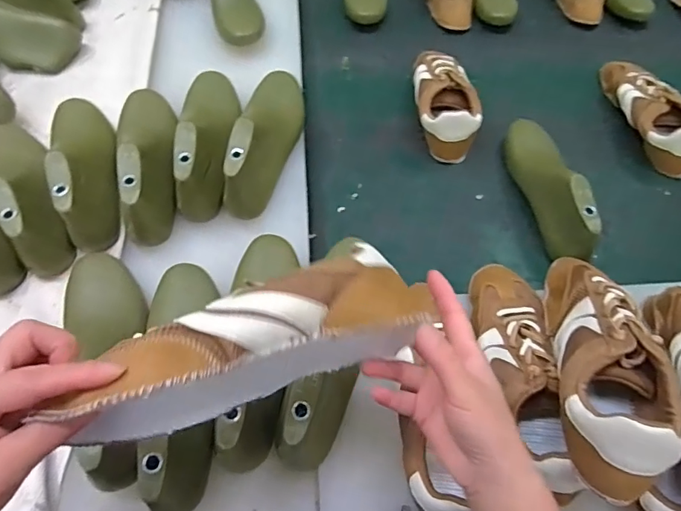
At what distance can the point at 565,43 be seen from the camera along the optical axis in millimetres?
866

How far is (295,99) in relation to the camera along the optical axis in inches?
26.68

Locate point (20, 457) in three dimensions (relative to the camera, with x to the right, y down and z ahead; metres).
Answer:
(-0.163, 0.102, 0.239)

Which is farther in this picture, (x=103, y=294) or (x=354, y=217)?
(x=354, y=217)

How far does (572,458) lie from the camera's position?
379 mm

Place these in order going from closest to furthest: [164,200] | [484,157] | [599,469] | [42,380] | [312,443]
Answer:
[42,380] < [599,469] < [312,443] < [164,200] < [484,157]

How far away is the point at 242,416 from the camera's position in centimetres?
40.0

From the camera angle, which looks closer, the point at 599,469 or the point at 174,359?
the point at 174,359

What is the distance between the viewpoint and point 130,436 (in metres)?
0.297

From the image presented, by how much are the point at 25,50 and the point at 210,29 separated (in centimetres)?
28.4

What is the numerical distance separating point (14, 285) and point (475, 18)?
871 mm

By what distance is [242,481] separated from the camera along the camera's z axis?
0.452 meters

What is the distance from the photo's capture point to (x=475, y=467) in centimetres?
30.4

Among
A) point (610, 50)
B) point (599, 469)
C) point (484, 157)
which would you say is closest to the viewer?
point (599, 469)

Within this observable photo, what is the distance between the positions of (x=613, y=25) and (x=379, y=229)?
66.7 cm

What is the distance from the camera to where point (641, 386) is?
392mm

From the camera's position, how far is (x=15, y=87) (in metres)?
0.725

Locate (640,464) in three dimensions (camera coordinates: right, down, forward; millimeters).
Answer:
(213, 148, 335)

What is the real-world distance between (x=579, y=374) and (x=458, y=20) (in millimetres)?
725

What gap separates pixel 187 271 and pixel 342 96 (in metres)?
0.418

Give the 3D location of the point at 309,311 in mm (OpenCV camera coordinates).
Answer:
(-19, 34, 287)

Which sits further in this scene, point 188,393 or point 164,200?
point 164,200

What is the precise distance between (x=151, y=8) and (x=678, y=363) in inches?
36.00
